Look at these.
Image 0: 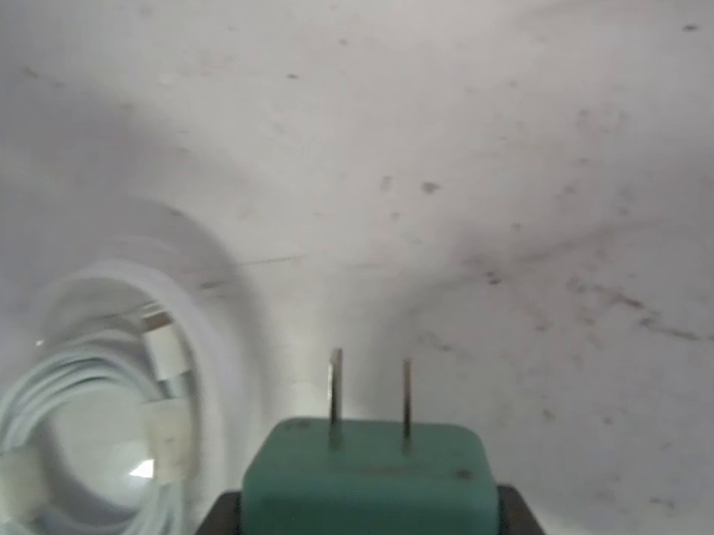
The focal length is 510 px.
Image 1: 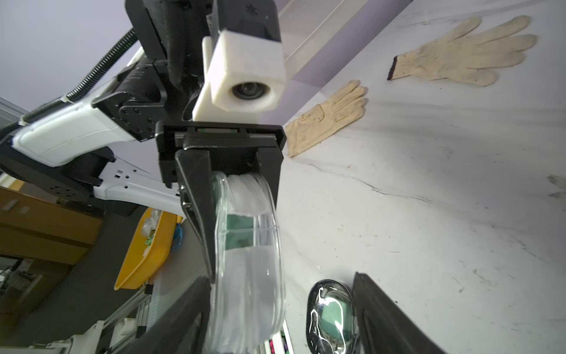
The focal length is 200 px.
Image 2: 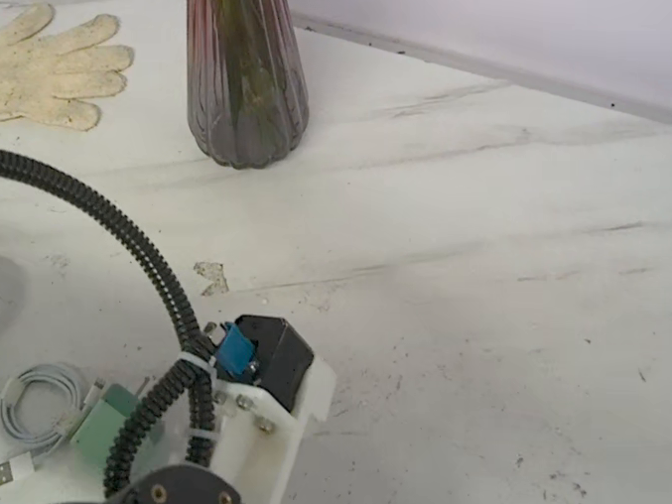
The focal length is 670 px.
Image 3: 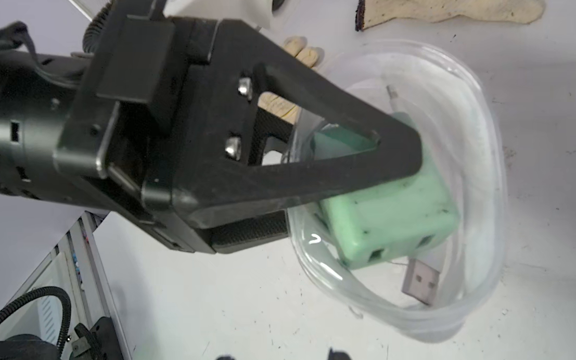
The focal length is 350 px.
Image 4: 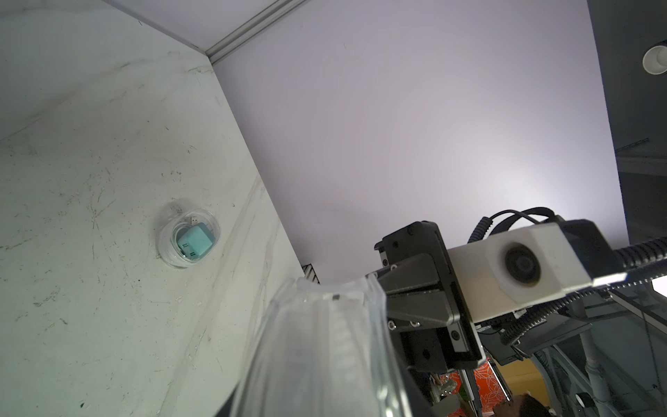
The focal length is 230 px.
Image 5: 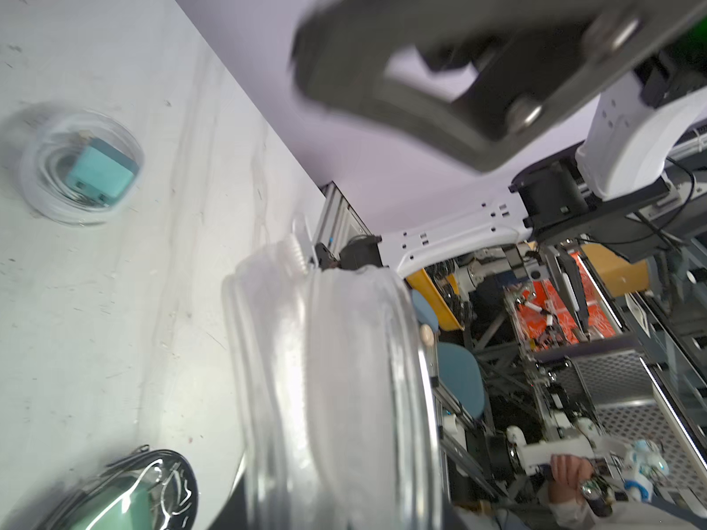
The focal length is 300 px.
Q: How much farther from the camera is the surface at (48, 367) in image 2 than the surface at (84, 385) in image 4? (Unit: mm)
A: 217 millimetres
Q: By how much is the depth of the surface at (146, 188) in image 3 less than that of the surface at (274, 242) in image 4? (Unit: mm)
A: 595 millimetres
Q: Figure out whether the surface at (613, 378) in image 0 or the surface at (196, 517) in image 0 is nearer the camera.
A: the surface at (613, 378) in image 0
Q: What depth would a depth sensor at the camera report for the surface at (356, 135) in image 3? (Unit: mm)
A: 130 millimetres
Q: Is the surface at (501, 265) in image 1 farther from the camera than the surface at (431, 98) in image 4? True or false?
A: false
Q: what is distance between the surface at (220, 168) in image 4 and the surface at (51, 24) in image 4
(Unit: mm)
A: 316 millimetres
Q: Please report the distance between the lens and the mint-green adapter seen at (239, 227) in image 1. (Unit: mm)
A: 116 millimetres
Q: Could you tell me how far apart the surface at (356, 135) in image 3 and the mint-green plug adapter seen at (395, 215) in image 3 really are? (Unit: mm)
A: 31 millimetres
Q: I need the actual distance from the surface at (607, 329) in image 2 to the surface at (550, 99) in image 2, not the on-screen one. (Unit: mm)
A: 207 millimetres
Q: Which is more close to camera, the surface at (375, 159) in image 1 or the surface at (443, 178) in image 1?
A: the surface at (443, 178) in image 1
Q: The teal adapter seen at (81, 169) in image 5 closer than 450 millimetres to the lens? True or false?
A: true
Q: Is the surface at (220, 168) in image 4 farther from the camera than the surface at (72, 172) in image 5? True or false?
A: true
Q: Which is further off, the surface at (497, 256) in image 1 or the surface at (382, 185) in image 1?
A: the surface at (382, 185) in image 1
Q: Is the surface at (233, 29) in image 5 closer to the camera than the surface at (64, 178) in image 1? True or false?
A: false
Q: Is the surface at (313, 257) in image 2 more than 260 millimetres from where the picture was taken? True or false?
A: true
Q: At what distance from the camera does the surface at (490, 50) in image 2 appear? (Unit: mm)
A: 641 millimetres
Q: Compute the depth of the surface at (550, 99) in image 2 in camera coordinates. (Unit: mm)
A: 610 millimetres
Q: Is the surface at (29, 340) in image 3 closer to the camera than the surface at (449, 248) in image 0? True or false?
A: false
